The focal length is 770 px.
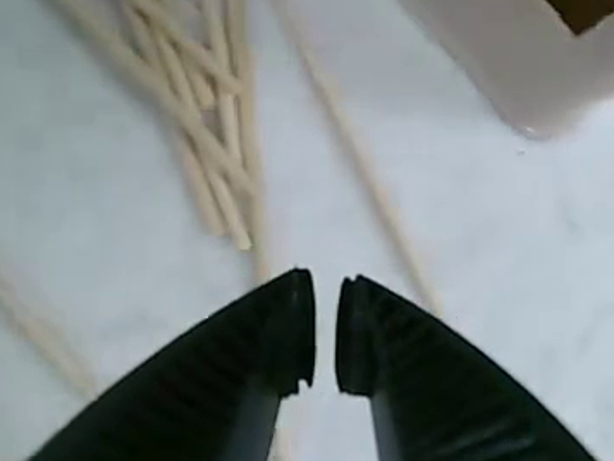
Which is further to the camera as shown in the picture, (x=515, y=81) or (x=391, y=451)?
(x=515, y=81)

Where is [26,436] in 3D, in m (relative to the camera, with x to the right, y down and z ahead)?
(-0.081, 0.059, 0.236)

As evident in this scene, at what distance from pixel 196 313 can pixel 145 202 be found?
39 millimetres

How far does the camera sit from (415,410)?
0.327 ft

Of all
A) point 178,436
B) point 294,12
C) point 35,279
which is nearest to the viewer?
point 178,436

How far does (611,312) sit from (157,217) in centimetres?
16.7

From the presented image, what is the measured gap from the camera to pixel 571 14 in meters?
0.227

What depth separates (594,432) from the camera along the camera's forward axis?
27.6cm

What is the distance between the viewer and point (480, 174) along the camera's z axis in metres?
0.279

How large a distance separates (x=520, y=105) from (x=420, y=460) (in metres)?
0.210

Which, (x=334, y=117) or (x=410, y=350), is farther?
(x=334, y=117)

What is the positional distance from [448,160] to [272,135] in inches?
2.55

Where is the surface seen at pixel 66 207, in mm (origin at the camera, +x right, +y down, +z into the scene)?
(-74, -7, 246)

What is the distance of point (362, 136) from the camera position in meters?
0.271

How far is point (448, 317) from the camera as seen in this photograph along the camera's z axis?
0.885 ft

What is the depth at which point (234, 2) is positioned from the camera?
0.267 meters

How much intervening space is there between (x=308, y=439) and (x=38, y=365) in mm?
85

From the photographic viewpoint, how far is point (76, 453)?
94 millimetres

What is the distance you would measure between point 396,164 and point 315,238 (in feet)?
0.132

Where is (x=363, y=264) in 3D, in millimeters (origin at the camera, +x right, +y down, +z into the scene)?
(19, 11, 265)

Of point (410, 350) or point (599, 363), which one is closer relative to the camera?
point (410, 350)

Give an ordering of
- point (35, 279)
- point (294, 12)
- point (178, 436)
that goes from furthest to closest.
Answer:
point (294, 12) → point (35, 279) → point (178, 436)

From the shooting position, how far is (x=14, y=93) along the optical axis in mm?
247
